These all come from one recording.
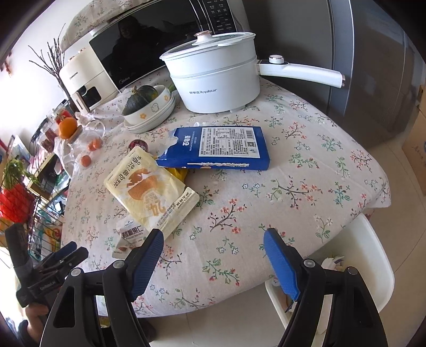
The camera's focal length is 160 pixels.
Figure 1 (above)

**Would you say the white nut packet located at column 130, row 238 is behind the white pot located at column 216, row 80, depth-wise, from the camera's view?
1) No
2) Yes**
1) No

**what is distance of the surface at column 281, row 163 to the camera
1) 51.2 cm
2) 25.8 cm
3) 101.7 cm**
2) 25.8 cm

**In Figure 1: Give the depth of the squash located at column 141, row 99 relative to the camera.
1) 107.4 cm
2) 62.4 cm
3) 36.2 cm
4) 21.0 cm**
3) 36.2 cm

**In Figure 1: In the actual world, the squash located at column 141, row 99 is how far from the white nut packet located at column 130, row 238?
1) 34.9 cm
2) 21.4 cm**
1) 34.9 cm

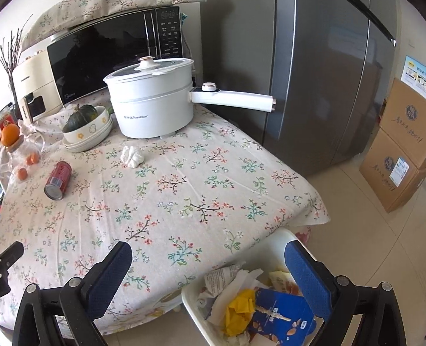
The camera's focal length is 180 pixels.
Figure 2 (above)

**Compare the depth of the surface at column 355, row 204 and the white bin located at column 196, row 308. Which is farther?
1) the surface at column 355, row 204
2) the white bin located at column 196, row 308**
1) the surface at column 355, row 204

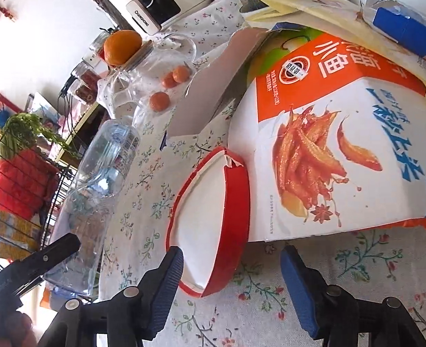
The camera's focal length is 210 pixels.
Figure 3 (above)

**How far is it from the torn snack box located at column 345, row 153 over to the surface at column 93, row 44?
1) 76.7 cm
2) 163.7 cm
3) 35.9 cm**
1) 76.7 cm

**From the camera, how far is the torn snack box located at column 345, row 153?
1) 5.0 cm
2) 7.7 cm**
2) 7.7 cm

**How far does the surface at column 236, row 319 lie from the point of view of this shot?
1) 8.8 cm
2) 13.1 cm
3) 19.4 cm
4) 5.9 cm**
2) 13.1 cm

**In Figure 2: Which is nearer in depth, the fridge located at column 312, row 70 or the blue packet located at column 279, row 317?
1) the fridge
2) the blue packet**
2) the blue packet

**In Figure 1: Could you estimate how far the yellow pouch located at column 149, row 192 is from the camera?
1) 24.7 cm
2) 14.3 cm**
1) 24.7 cm

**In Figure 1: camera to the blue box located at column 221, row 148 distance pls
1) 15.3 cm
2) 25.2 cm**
2) 25.2 cm

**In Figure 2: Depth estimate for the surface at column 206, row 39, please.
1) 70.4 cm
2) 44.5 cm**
1) 70.4 cm

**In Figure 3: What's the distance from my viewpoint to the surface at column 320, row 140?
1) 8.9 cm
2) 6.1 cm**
1) 8.9 cm

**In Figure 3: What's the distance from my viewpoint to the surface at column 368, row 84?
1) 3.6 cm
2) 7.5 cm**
2) 7.5 cm

